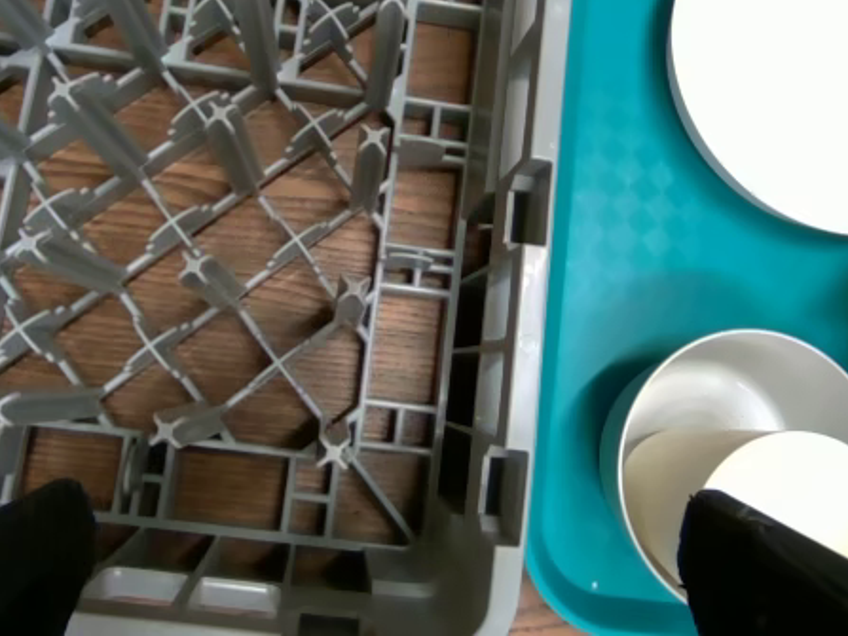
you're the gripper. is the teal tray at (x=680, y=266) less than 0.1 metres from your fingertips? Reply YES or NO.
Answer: NO
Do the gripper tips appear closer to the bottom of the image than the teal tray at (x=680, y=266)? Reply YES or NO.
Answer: YES.
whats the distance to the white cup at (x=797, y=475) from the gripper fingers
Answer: It measures 7.2 inches.
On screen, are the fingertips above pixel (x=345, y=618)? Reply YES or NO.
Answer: YES.
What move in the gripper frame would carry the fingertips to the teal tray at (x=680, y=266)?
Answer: Move the gripper 5.8 inches to the right, 2.0 inches down and 8.4 inches forward.
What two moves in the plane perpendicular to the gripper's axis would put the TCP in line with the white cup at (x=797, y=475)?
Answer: To line the gripper up with the white cup at (x=797, y=475) in its own frame, it should move 5.5 inches to the right and 2.9 inches down.
